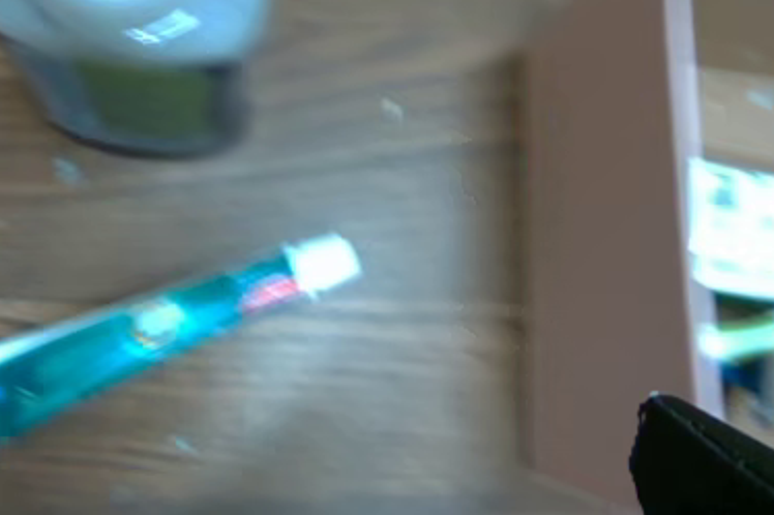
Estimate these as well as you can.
Measured against the claw, the teal toothpaste tube lies left.
The teal toothpaste tube has a depth from the camera of 23.8 cm.
